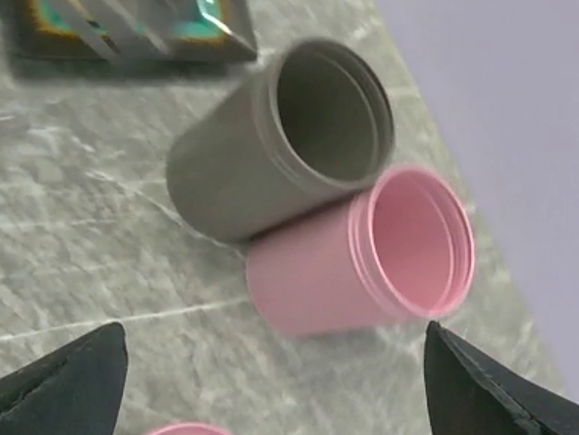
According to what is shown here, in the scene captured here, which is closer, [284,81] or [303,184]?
[303,184]

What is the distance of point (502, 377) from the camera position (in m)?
0.10

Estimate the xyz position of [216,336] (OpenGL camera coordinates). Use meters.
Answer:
(-0.059, -0.096, -0.475)

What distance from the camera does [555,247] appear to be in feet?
2.19

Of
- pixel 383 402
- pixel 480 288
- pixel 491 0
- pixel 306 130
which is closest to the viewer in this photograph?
pixel 306 130

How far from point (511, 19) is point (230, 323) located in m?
0.41

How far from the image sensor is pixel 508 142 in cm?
65.5

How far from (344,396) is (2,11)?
0.41 metres

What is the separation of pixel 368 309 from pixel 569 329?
399 mm

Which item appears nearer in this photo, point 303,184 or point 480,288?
point 303,184

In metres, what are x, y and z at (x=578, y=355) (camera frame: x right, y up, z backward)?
(0.345, -0.164, -0.698)

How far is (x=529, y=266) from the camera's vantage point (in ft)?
2.28

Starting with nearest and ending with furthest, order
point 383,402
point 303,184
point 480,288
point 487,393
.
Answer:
point 487,393 → point 303,184 → point 383,402 → point 480,288

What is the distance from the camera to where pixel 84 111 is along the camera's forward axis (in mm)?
462

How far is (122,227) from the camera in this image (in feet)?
1.49

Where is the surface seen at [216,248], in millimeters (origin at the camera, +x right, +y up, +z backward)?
(-60, -26, -496)

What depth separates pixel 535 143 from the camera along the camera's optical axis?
0.64 meters

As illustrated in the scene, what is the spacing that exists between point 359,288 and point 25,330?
22.7 cm

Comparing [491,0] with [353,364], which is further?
[491,0]

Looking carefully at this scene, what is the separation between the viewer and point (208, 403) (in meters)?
0.46

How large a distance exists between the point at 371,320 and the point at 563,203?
329 mm

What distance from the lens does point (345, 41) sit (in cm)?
64.9

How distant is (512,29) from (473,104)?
0.289ft
